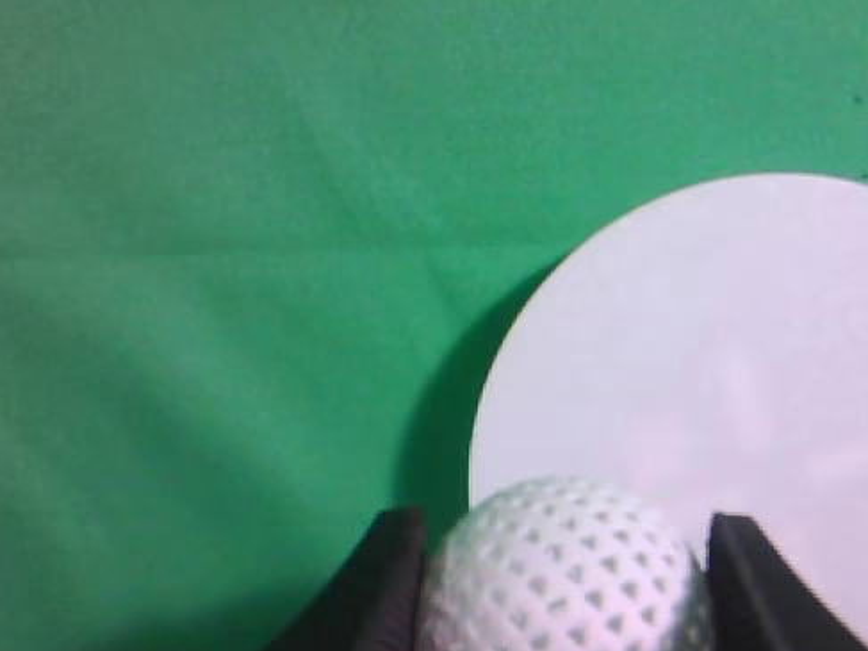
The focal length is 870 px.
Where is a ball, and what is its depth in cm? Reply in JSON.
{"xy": [564, 632], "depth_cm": 9.5}
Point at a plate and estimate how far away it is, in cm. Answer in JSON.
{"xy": [788, 437], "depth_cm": 17.4}
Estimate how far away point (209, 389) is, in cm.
20.2
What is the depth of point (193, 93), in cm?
20.2
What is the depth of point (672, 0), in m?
0.184
